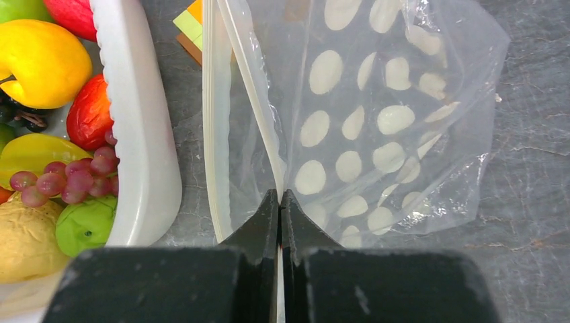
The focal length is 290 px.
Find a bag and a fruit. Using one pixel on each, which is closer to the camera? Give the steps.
Bag: pixel (349, 82), depth ~ 29.1 cm
Fruit: pixel (44, 56), depth ~ 24.5 cm
Comparison: 24.5 < 29.1
Closer: fruit
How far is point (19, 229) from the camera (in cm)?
24.3
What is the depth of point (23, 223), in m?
0.246
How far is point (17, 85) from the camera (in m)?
0.254
